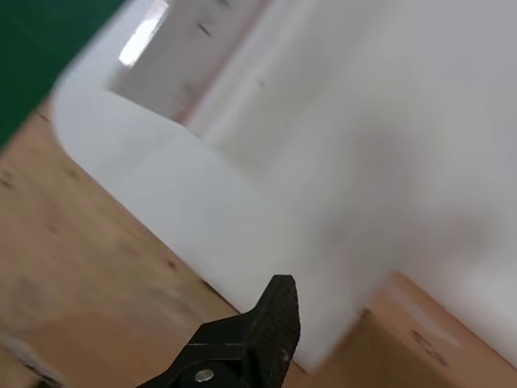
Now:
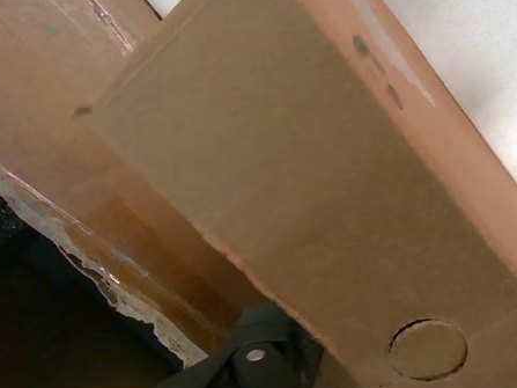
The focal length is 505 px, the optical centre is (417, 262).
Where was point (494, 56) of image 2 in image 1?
[473, 290]
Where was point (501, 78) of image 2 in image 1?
[482, 304]
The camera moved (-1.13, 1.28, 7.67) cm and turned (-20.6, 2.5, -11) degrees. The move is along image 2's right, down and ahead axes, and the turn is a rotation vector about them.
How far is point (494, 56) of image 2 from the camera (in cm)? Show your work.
In image 1: (473, 290)
Lens distortion: small
With the camera's turn undone = (473, 290) rotated by (20.6, -2.5, 11) degrees = (464, 114)
Parallax in y = 114 − 56 = 58 px
Pixels from centre = 114 − 262 = -148 px
Depth = (focal length × move down − pixels from centre × move ahead) ÷ parallax = (505 × 1.28 − (-148) × 7.67) ÷ 58 = (646.4 − (-1135.16)) ÷ 58 = 1781.56 ÷ 58 = 30.7 cm
